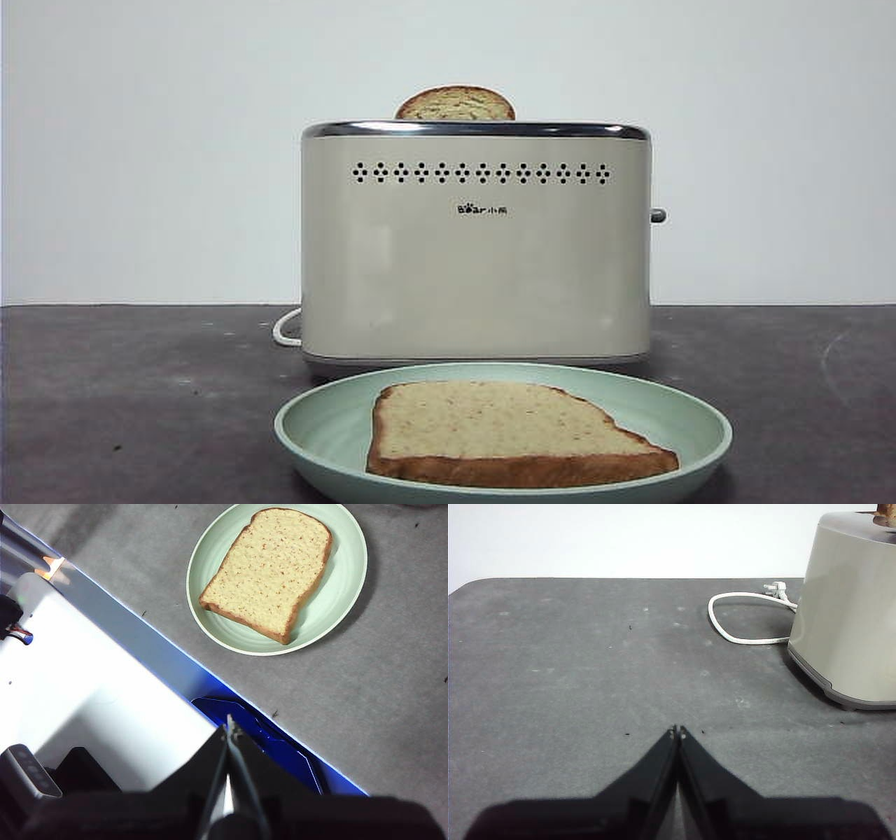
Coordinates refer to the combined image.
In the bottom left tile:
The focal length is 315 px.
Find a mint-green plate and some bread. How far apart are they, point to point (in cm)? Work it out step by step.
Mint-green plate: pixel (343, 589), depth ≈ 33.8 cm
Bread: pixel (270, 570), depth ≈ 35.3 cm
Gap in the image plane ≈ 8.0 cm
Depth gap = 35.3 − 33.8 = 1.5 cm
Distance = √(gap in the image plane² + depth gap²) = √(8.0² + 1.5²) = 8.1 cm
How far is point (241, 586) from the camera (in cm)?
35.9
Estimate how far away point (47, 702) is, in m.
0.43
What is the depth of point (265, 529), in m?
0.37
